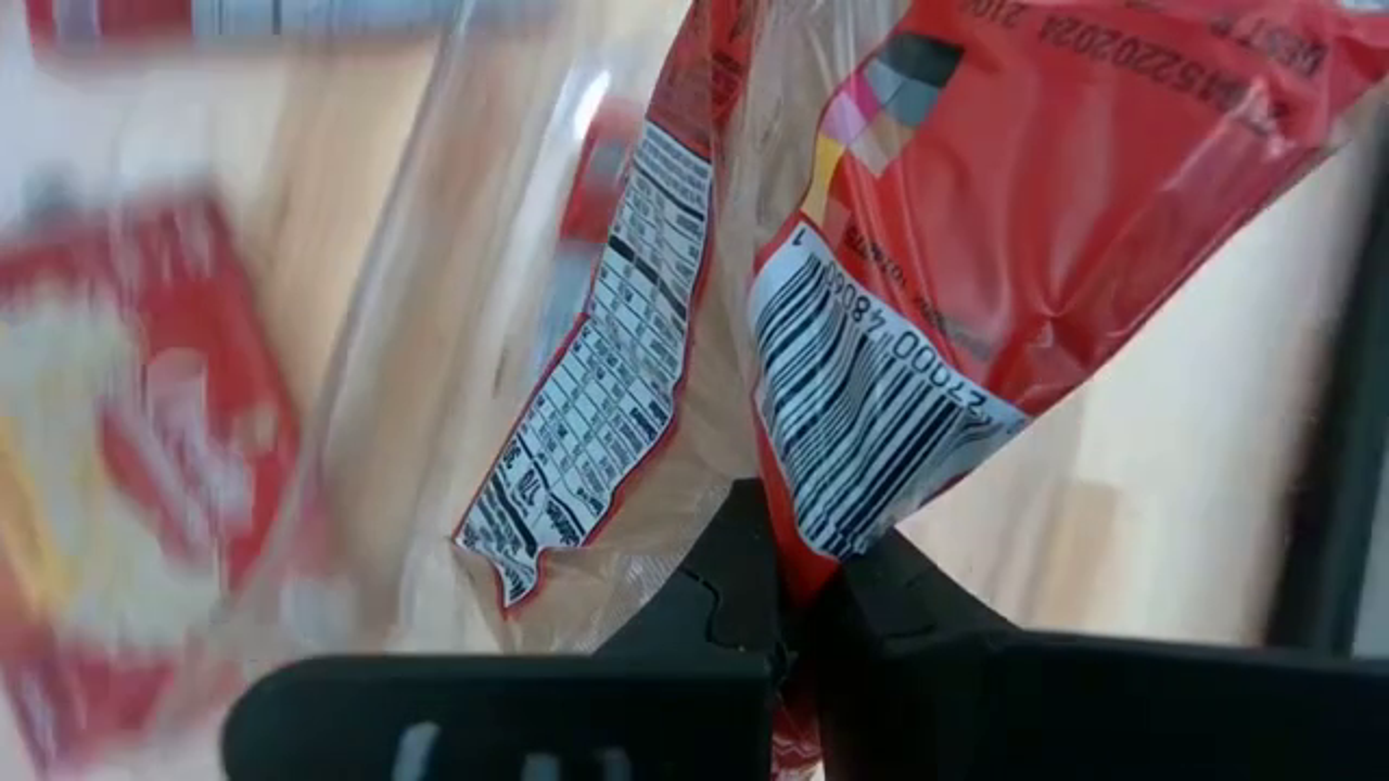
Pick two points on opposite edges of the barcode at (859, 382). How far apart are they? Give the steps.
True size: about 2.2 cm
Endpoints: (782, 471), (912, 323)
Size in pixels = sqrt((912 - 782)^2 + (471 - 323)^2) = 197 px
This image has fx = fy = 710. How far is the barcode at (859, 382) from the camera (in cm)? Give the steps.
Distance from the camera = focal length * true size / size in pixels = 710 * 2.2 / 197 = 7.9 cm
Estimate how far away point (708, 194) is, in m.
0.114
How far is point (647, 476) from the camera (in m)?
0.126
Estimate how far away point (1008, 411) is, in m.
0.067
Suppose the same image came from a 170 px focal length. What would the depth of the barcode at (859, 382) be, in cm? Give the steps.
Distance from the camera = focal length * true size / size in pixels = 170 * 2.2 / 197 = 1.9 cm
